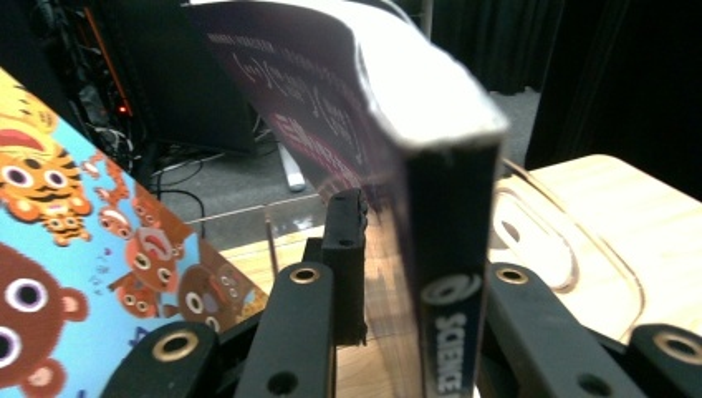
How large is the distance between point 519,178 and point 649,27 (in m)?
1.35

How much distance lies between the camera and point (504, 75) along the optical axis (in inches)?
88.35

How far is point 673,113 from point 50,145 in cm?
154.3

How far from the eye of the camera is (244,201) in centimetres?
153.0

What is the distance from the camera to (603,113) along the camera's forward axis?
1272 mm

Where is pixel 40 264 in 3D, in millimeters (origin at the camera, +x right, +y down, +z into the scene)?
(-106, 22, 121)

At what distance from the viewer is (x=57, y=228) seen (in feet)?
0.44

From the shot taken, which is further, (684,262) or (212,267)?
(684,262)

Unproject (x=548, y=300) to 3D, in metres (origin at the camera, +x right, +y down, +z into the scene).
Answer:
(0.036, 0.018, 0.066)

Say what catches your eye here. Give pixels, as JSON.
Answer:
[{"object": "dark-spined book", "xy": [447, 249]}]

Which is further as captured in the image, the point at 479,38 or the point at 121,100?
the point at 479,38

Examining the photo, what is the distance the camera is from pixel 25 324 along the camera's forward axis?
0.355 ft

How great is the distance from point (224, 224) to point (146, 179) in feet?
5.07

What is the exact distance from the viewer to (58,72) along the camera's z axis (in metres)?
1.31

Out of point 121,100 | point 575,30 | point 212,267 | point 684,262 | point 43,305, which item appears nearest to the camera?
point 43,305

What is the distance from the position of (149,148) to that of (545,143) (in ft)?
5.62

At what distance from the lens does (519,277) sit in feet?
0.24

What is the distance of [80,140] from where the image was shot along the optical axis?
16.9 centimetres
